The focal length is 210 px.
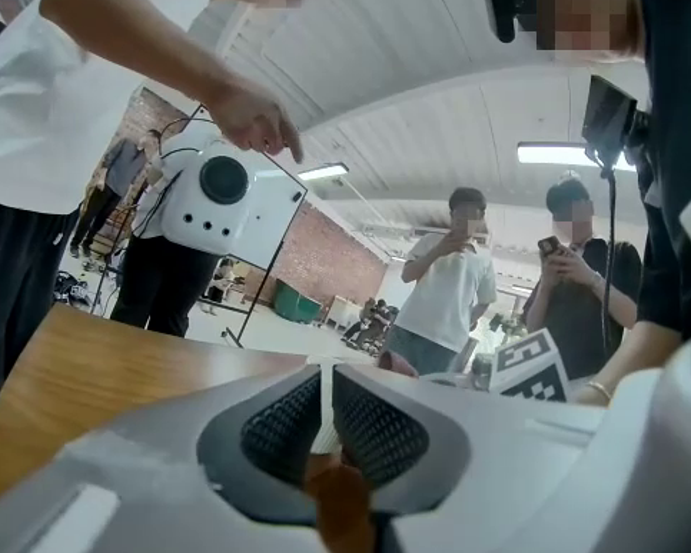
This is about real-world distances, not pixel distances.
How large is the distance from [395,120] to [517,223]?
92.79 inches

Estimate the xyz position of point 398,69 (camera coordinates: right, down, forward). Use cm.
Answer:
(53.2, -186.0, 144.2)

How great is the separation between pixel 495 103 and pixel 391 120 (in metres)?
1.126

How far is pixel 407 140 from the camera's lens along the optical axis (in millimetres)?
2309

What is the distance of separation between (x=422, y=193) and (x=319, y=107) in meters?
1.927

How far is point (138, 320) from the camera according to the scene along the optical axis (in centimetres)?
76.4

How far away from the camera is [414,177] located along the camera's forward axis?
9.676 ft

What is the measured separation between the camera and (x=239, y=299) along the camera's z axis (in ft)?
10.944

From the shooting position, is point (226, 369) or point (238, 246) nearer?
point (226, 369)

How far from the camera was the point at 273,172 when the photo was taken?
168.0cm

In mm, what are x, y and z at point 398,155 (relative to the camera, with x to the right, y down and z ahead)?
(739, -1616, 2611)

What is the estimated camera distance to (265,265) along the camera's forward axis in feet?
6.170

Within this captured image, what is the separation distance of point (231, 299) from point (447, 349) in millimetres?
3202

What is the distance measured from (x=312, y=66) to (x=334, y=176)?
1743 millimetres

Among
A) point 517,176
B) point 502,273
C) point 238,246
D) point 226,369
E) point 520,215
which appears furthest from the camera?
point 502,273

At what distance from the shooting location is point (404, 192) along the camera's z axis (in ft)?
10.823

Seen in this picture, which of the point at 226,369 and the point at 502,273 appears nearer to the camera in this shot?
the point at 226,369

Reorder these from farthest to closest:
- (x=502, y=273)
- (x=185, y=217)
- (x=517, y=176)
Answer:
1. (x=502, y=273)
2. (x=517, y=176)
3. (x=185, y=217)

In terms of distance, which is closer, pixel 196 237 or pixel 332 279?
pixel 196 237

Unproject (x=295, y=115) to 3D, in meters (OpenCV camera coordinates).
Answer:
(-0.669, -2.268, 2.489)

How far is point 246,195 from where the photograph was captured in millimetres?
744

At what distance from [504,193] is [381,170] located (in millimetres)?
1766

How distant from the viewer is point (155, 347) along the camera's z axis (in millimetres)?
240
